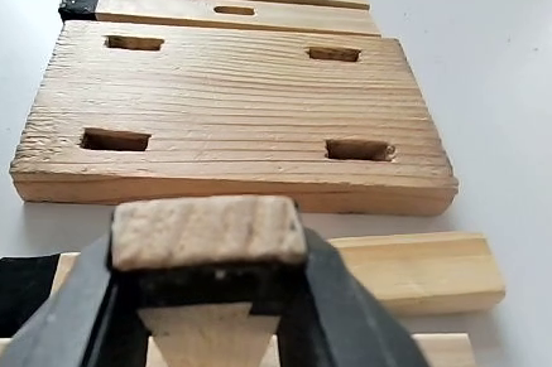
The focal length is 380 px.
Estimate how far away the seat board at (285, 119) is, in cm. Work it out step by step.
Real span ~ 21.3 cm
Endpoints: (31, 110), (434, 125)
Apparent span = sqrt((434 - 31)**2 + (125 - 110)**2) = 403 px
Distance = focal length * real span / apparent span = 380 * 21.3 / 403 = 20.1 cm
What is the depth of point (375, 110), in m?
0.215
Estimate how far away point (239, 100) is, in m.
0.213
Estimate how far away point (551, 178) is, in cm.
22.5
